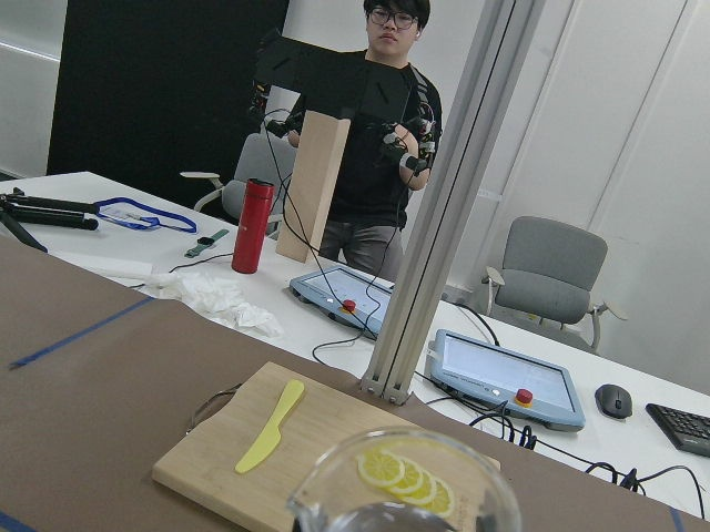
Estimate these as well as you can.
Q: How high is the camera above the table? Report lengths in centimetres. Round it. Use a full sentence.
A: The lens's height over the table is 42 cm.
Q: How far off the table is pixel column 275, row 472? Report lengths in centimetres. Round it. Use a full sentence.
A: Pixel column 275, row 472 is 2 cm above the table.
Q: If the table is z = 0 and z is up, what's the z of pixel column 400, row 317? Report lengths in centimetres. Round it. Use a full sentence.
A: Relative to the table, the height of pixel column 400, row 317 is 13 cm.
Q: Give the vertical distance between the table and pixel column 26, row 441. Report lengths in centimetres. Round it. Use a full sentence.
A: Relative to the table, the height of pixel column 26, row 441 is 0 cm.
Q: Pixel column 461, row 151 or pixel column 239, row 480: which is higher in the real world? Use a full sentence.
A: Of pixel column 461, row 151 and pixel column 239, row 480, pixel column 461, row 151 is higher.
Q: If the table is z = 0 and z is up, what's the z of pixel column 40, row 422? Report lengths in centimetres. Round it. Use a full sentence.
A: Relative to the table, the height of pixel column 40, row 422 is 0 cm.
